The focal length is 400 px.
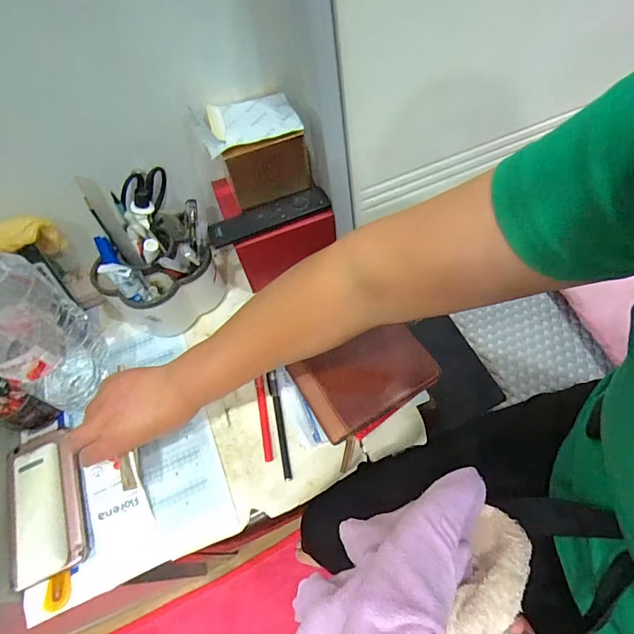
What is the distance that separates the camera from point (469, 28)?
0.420m

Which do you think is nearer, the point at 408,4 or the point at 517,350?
the point at 408,4

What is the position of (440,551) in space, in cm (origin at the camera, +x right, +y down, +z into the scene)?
(8.0, 15.2, 25.8)

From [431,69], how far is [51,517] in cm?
63.1

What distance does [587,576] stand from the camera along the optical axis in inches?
12.32

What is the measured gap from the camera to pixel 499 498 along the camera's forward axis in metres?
0.347

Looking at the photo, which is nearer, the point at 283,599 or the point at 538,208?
the point at 538,208

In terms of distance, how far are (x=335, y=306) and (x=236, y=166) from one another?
0.233 m

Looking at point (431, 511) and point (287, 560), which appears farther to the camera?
point (287, 560)

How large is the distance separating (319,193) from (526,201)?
1.080ft

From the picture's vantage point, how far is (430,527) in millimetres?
271

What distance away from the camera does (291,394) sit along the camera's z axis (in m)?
0.486

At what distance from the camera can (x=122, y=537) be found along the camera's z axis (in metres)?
0.425

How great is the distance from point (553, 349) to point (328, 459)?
39.2 cm

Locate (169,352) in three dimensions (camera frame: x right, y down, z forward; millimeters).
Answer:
(-198, 48, 535)

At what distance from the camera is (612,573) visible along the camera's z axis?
0.280 meters

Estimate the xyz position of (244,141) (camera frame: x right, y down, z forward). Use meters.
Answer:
(-0.078, -0.190, 0.431)

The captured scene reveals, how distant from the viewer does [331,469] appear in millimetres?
446

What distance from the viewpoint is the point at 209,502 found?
0.435m

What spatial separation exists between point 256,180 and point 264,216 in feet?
0.141

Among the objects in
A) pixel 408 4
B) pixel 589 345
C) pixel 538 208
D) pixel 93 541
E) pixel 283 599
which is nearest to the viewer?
pixel 538 208

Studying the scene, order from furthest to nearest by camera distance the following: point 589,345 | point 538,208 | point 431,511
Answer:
1. point 589,345
2. point 431,511
3. point 538,208
